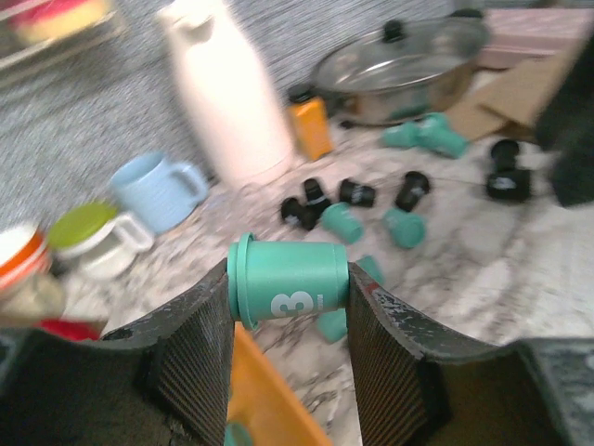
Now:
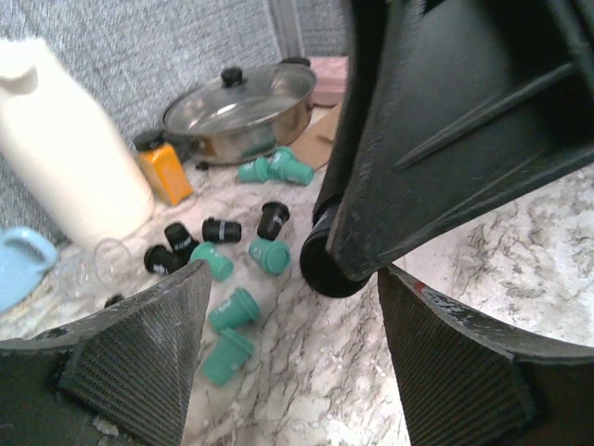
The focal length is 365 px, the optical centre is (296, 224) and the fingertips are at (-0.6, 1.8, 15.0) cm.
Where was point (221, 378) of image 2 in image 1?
[333, 336]
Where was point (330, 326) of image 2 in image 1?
[460, 316]
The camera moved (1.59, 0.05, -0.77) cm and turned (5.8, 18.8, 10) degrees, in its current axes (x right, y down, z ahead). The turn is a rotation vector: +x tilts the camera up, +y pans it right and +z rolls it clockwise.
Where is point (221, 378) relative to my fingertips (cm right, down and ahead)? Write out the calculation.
Match in image 1: (333, 336)
Lens distortion: small, but the point shifts too little to triangulate reliably
Estimated depth ≈ 30.2 cm
Right of the camera ≈ -6.3 cm
Down from the camera ≈ 12.9 cm
Offset = (right, down, depth) - fingertips = (-6.3, 12.9, 30.2) - (-0.6, 1.8, 15.0) = (-5.7, 11.1, 15.2) cm
Between the fingers? no
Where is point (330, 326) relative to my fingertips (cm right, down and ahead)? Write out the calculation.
Match in image 1: (460, 316)
Lens distortion: small
Without the rotation = (460, 316) rotated by (-5.8, -18.8, -10) degrees = (349, 328)
Parallax in x = 349 - 330 = 19 px
Pixels from centre = 349 - 296 = 53 px
Depth = (focal length · move right - pixels from centre · move ahead) / parallax = (365 · 1.59 - 53 · (-0.77)) / 19 = (580.35 - (-40.81)) / 19 = 621.16 / 19 = 32.7 cm
Right of the camera = (x - centre x) · depth / focal length = (330 - 296) · 32.7 / 365 = 3.0 cm
Down from the camera = (y - centre y) · depth / focal length = (326 - 224) · 32.7 / 365 = 9.1 cm
Offset = (right, down, depth) - fingertips = (3.0, 9.1, 32.7) - (-0.6, 1.8, 15.0) = (3.6, 7.3, 17.7) cm
Between the fingers? no
